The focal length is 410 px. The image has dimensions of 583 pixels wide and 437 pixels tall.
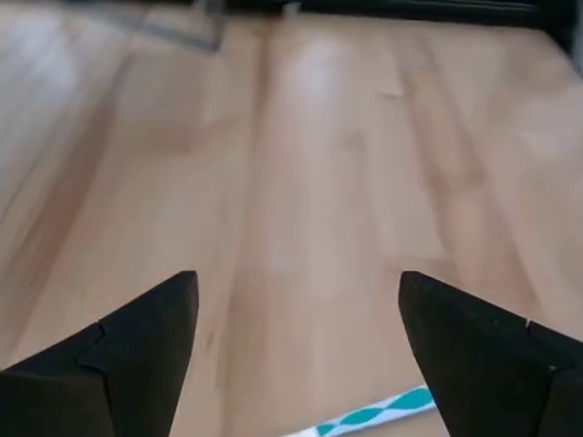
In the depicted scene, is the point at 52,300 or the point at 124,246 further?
the point at 124,246

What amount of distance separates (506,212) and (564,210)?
4.6 centimetres

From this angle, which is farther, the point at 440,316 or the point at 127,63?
the point at 127,63

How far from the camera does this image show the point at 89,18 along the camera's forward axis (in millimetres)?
458

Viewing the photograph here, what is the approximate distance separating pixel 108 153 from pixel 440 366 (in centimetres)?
29.7

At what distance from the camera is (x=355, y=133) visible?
13.97 inches

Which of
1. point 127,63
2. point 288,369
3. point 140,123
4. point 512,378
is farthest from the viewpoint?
point 127,63

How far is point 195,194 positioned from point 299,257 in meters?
0.09

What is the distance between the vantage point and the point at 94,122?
0.34 meters

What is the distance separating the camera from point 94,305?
22.8 centimetres

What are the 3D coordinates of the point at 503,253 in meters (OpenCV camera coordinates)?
(0.141, 0.024, 0.282)

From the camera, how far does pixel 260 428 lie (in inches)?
7.71

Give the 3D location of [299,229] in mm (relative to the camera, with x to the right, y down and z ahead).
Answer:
(5, 8, 279)

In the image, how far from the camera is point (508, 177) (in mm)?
334

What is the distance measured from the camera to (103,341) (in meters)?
0.07

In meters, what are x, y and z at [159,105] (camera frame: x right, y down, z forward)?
(-0.118, -0.101, 0.359)

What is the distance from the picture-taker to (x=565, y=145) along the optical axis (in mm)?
369

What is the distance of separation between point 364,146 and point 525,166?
0.13 meters

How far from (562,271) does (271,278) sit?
7.46 inches

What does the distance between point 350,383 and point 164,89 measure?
302 millimetres

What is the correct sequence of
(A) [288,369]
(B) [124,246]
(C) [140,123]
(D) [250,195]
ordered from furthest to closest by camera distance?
(C) [140,123], (D) [250,195], (B) [124,246], (A) [288,369]

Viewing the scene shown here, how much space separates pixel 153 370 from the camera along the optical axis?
2.90 inches
